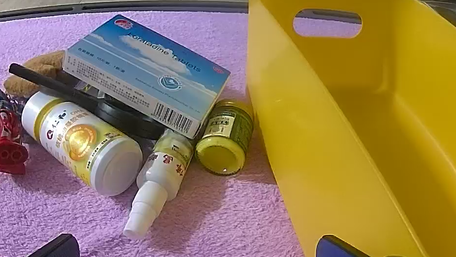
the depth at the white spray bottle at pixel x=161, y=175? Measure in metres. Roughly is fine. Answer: It's roughly 0.24 m from the lens.
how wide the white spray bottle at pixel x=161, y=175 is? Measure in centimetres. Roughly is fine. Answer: roughly 3 cm
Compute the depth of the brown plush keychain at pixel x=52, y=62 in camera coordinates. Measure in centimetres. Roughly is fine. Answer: Close to 33 cm.
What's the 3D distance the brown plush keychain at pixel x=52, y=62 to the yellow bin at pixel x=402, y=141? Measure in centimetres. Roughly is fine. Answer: Just about 36 cm.
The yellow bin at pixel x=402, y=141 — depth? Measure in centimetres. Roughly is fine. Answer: Maybe 32 cm.
